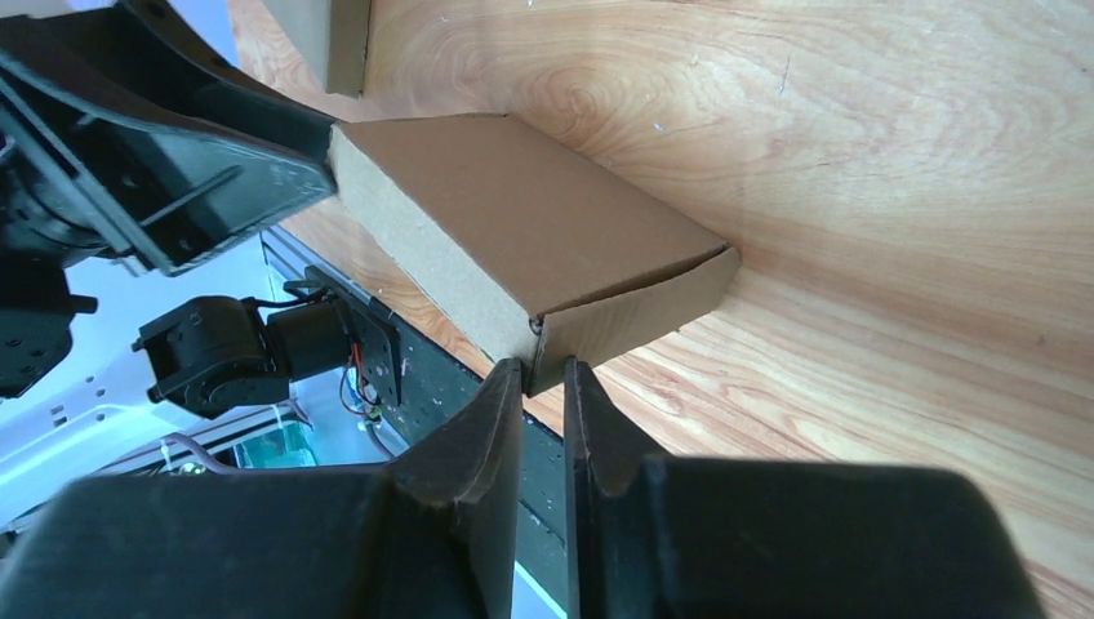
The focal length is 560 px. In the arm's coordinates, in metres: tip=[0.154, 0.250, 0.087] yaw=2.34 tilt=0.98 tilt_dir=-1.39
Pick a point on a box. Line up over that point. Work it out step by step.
Box: pixel (560, 263)
Where the gripper would land: (702, 301)
Offset right in the image ≈ -0.004 m
Offset up in the image ≈ 0.026 m
Image right, in the arm's axes = (cos(yaw), sin(yaw)) = (cos(2.34), sin(2.34)) = (-0.696, 0.718)
Image up, in the arm's axes = (-sin(yaw), cos(yaw)) = (-0.718, -0.696)
Move = offset right × image right + offset up × image up = -0.004 × (-0.696, 0.718) + 0.026 × (-0.718, -0.696) = (-0.016, -0.021) m
New position = tip + move = (0.154, 0.250) + (-0.016, -0.021) = (0.138, 0.229) m
Length of the move = √((-0.016)² + (-0.021)²) = 0.026 m
Lined up before moving (within 0.02 m)? 0.026 ≥ 0.02, so no
